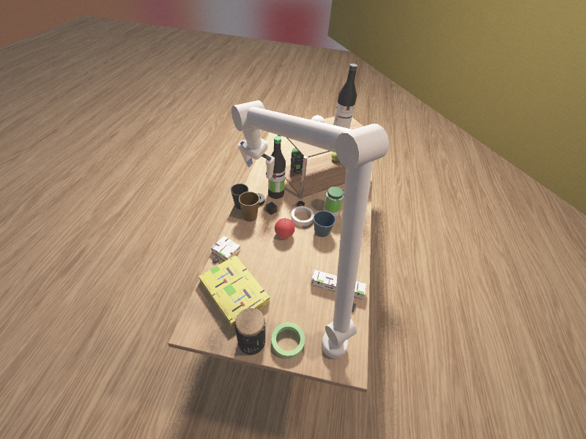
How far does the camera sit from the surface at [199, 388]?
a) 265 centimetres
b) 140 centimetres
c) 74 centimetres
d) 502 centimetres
b
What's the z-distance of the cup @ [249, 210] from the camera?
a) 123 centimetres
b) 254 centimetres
a
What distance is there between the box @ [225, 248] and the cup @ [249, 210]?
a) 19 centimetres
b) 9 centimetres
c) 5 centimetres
a
